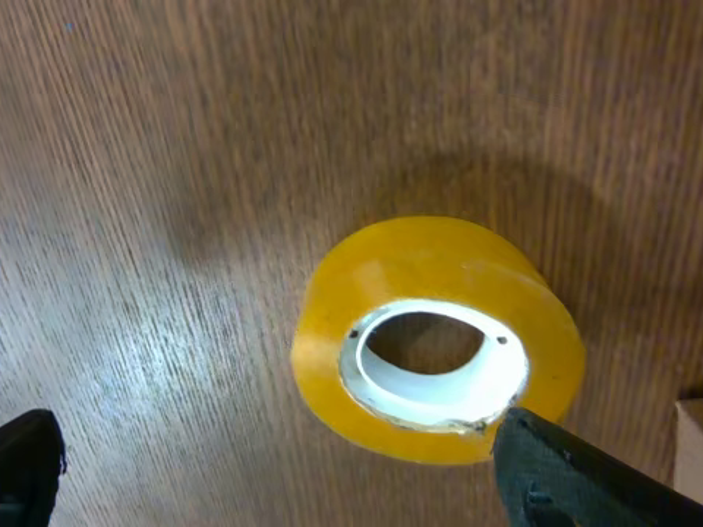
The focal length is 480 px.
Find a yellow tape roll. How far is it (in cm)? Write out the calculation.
Pixel: (423, 264)
Opposite edges: (304, 306), (581, 378)
Apparent size = sqrt((581 - 304)^2 + (378 - 306)^2) = 286 px
True size: about 5.6 cm
Distance from the camera = focal length * true size / apparent size = 480 * 5.6 / 286 = 9.4 cm
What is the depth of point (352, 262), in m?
0.094
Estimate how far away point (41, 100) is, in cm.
10.4
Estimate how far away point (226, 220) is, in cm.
11.0
